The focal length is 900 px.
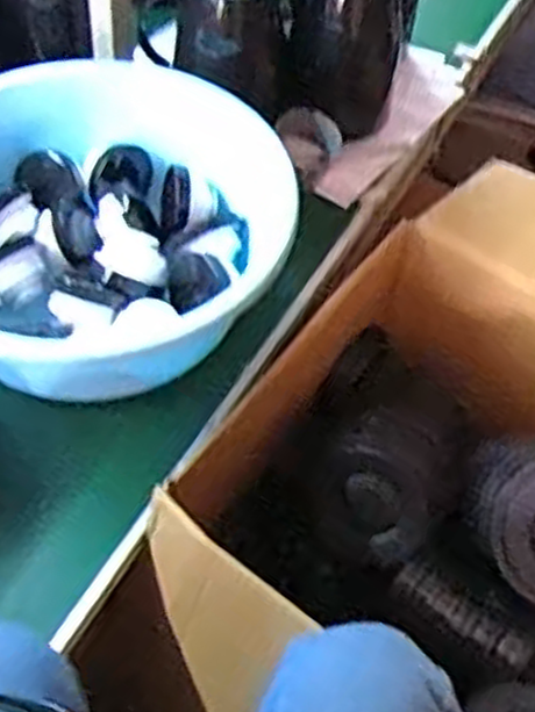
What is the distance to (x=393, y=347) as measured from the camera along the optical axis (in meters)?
1.009

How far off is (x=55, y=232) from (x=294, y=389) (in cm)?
30.8

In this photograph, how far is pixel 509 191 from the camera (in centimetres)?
104.9

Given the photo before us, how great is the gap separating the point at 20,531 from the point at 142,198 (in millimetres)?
356

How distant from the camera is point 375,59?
0.973m

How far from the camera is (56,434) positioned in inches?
30.73

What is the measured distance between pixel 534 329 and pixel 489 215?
138 mm

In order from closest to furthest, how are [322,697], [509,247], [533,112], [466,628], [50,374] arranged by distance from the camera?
[322,697] < [50,374] < [466,628] < [509,247] < [533,112]

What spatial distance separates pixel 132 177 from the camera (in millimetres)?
918

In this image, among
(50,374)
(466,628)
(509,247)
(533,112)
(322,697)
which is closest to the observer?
(322,697)

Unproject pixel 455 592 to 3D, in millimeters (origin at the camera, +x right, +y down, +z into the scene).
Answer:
(164, 207, 848)

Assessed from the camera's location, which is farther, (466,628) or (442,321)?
(442,321)

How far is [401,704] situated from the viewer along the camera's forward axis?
1.741 feet

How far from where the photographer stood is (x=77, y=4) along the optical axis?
3.124 feet

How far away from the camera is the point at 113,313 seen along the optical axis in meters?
0.822

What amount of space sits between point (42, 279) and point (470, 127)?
950mm

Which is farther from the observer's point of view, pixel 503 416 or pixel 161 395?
pixel 503 416

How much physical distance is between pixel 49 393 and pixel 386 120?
52.2 cm

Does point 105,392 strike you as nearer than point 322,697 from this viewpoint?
No

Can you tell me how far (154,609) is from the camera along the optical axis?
2.355 ft

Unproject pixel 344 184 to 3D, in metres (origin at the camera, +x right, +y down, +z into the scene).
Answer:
(0.086, -0.192, 1.002)

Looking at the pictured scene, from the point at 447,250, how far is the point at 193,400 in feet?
1.073

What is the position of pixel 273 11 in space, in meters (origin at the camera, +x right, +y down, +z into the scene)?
(0.008, -0.356, 0.906)
